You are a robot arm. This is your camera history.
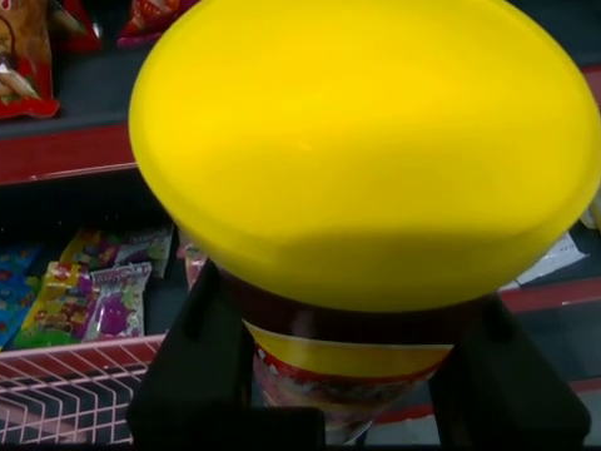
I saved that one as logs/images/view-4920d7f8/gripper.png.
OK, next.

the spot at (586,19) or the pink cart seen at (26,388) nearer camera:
the spot at (586,19)
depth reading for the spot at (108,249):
0.814 meters
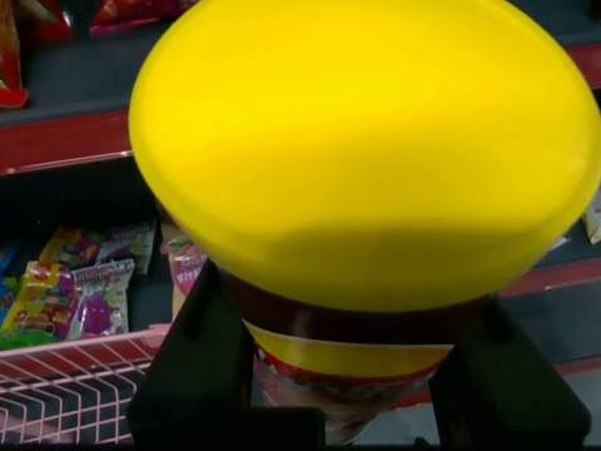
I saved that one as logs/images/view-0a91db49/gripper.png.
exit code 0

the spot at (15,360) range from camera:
0.440 meters
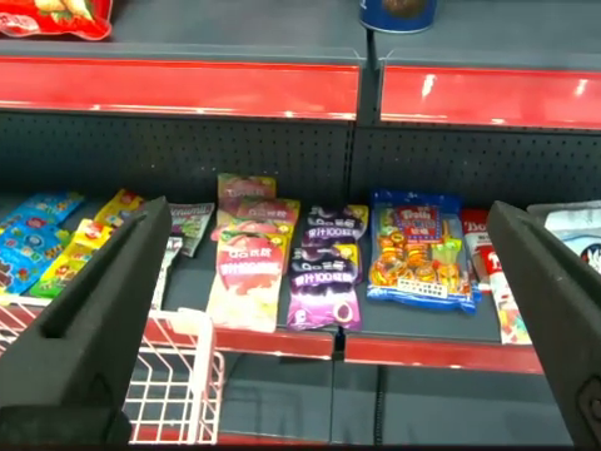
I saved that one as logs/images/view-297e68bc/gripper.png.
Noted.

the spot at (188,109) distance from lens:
0.335 meters
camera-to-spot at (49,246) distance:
0.751 meters
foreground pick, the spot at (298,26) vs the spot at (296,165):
the spot at (298,26)
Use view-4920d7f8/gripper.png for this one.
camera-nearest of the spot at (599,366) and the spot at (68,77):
the spot at (68,77)
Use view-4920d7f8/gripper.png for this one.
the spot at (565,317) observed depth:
1.101 meters
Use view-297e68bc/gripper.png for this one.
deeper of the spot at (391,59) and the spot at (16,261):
the spot at (16,261)
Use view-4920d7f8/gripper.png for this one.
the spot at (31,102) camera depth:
0.385 meters
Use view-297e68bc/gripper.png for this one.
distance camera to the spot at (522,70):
0.293 meters
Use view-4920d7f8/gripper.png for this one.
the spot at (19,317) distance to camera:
0.744 meters
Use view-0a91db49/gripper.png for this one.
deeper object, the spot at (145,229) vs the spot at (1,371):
the spot at (145,229)
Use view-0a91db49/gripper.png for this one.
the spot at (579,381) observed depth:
1.052 meters
